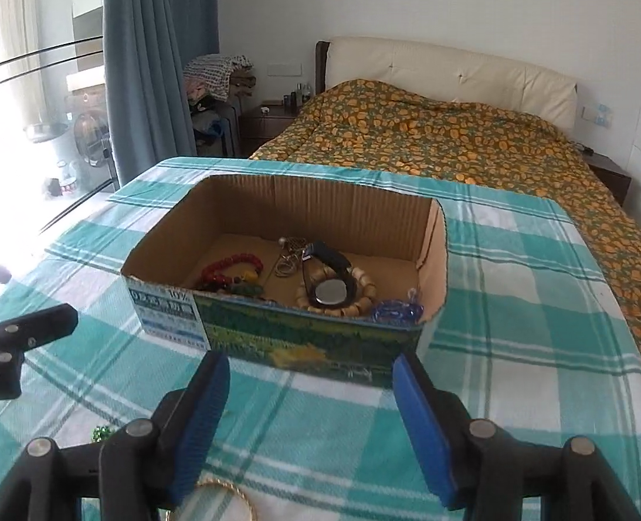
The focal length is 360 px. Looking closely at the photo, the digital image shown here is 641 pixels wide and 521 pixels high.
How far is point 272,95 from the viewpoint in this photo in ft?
8.04

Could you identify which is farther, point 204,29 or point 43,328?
point 204,29

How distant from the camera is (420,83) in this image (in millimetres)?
1955

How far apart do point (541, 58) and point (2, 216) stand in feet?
10.80

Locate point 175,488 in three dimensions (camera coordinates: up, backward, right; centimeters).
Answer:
(-4.4, -5.5, -2.7)

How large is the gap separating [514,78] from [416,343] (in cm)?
224.2

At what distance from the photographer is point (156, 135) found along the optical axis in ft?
5.52

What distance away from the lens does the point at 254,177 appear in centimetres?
42.9

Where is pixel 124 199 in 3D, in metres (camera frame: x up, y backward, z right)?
(0.118, -0.611, -0.376)

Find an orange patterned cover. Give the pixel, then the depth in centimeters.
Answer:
(463, 138), 175.9 centimeters

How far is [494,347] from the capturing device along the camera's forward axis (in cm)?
33.1

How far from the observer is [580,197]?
1295 mm

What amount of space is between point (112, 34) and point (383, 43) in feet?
5.17

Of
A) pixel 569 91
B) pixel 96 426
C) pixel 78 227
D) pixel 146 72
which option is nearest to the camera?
pixel 96 426

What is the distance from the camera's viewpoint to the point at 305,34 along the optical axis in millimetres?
2126

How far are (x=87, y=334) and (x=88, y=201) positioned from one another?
183.5 centimetres

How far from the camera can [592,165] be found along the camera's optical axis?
176.8 centimetres

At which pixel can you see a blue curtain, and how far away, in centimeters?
[158, 3], 138.9 centimeters
